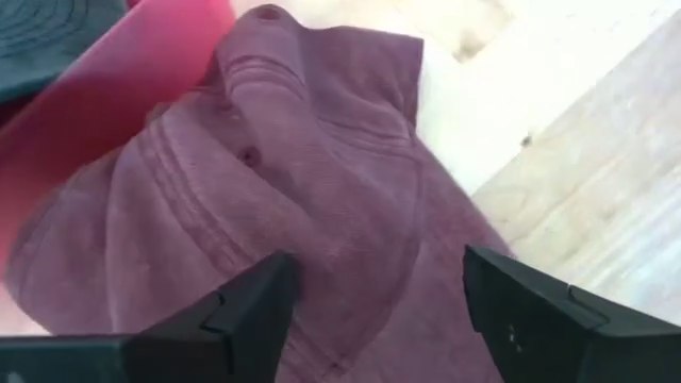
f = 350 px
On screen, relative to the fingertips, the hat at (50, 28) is higher.
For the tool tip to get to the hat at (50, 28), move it 0.123 m to the left, 0.071 m up and 0.049 m forward.
